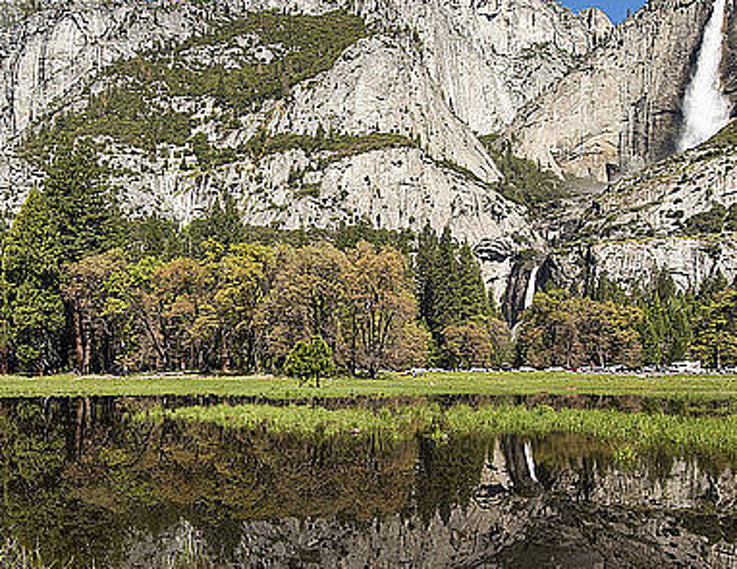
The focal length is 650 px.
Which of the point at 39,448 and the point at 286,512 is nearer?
the point at 286,512

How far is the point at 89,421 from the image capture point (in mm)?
29735

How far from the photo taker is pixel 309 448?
22928mm

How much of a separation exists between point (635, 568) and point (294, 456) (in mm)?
12509

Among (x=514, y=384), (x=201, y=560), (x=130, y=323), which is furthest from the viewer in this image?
(x=130, y=323)

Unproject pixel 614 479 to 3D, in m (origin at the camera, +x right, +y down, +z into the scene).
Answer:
(6.82, 5.49, 18.30)

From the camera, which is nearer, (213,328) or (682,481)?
(682,481)

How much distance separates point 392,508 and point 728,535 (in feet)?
22.0

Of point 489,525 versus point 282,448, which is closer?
point 489,525

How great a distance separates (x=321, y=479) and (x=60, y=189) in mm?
65904

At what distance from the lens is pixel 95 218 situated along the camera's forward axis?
75140 millimetres

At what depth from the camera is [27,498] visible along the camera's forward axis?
567 inches

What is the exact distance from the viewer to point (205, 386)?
4880cm

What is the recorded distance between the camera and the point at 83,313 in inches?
2611

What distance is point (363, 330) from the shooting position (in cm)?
7099

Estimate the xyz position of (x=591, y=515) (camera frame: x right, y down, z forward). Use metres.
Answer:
(4.86, 5.11, 14.27)

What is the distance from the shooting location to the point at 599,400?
43234mm

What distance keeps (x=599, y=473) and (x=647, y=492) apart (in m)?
2.46

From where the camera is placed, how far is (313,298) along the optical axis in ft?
210

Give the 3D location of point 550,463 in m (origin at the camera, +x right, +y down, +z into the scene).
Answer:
(5.75, 5.76, 20.73)

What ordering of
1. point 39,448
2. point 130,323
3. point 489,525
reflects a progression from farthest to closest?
point 130,323
point 39,448
point 489,525

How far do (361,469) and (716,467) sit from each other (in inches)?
421

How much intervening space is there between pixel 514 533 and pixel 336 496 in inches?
188
